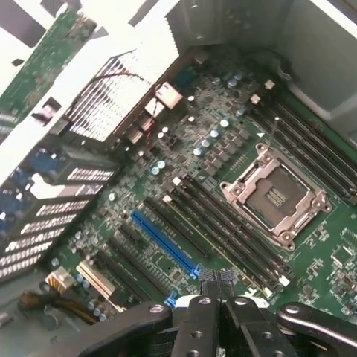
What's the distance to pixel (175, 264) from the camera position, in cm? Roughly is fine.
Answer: 32 cm.
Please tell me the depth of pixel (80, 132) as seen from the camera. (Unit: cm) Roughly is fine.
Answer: 25 cm.
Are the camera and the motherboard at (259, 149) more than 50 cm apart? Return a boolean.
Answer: False
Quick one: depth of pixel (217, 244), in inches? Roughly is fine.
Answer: 12 in.
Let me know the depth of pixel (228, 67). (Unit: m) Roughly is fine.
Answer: 0.31 m.
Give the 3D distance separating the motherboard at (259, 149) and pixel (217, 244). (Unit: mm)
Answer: 109 mm.
